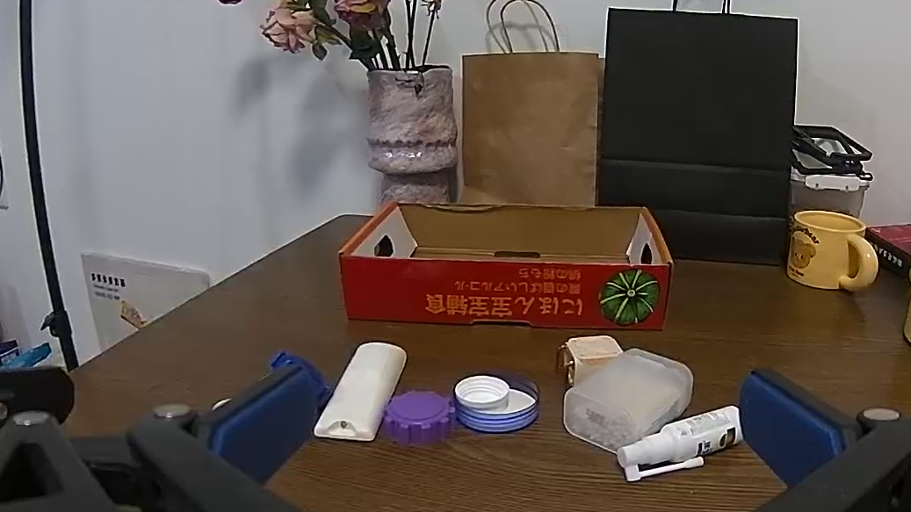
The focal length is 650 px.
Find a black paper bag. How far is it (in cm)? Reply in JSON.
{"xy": [700, 89], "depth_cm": 80.8}
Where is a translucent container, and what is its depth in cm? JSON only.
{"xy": [641, 390], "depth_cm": 45.0}
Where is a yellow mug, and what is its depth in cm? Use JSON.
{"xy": [827, 243], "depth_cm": 72.9}
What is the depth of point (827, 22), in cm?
84.4
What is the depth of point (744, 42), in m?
0.781
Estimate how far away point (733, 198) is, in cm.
82.5
